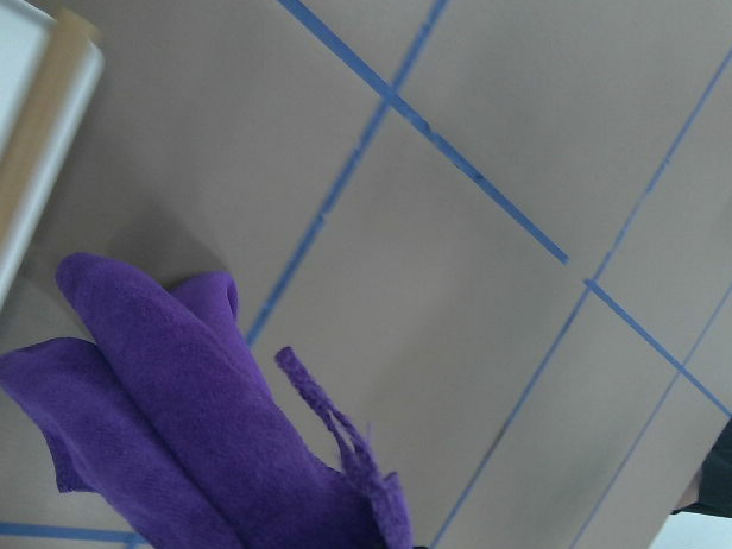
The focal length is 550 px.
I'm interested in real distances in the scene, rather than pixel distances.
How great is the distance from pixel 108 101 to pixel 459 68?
0.271 m

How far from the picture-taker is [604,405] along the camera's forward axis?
32.87 inches

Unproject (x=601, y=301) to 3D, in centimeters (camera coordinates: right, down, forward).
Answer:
(30.7, 3.5, 72.1)

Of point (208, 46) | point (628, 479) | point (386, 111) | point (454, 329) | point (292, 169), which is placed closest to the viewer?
point (208, 46)

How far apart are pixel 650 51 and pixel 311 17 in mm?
409

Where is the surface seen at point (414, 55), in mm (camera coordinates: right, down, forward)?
(37, -168, 425)

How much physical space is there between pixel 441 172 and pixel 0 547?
1.428 ft

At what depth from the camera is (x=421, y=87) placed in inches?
17.28

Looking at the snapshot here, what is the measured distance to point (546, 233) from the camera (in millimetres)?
600

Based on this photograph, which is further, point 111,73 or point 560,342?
point 560,342

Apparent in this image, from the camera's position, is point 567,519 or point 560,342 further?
point 567,519

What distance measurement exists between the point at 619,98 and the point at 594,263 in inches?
7.65

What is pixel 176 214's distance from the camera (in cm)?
36.4

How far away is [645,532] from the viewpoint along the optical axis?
117.9cm

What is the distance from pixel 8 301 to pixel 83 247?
52 mm

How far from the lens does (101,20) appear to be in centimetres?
30.2

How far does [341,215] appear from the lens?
0.439 meters

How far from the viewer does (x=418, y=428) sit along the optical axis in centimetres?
59.4

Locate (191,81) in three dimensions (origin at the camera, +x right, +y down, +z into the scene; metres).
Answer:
(-0.107, -0.119, 0.340)

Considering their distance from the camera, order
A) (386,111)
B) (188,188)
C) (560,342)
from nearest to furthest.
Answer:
(188,188), (386,111), (560,342)

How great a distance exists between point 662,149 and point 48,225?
2.159 ft

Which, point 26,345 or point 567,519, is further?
point 567,519

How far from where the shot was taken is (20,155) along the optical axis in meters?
0.215
